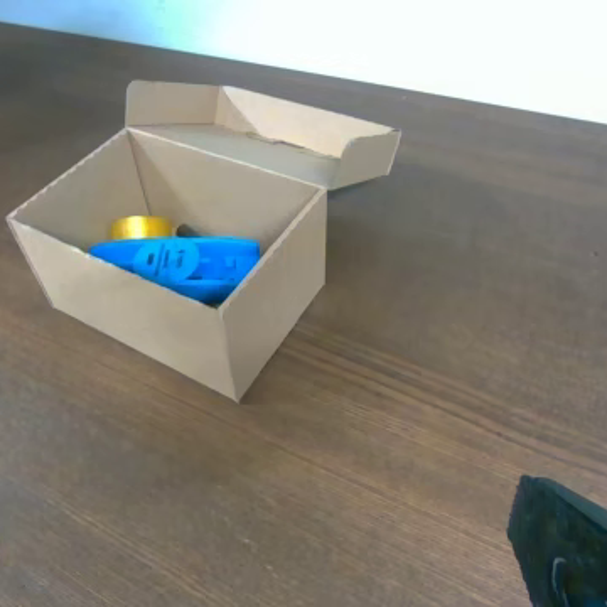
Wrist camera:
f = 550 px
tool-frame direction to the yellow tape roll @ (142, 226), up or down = down
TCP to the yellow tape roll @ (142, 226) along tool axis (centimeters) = 37.8
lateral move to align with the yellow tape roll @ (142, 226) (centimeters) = left by 9.8
